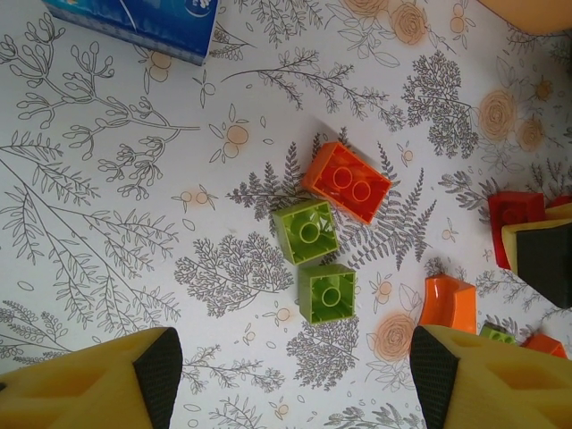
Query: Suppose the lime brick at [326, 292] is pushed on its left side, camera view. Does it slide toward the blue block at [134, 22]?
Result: no
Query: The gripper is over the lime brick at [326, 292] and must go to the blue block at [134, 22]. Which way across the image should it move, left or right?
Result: left
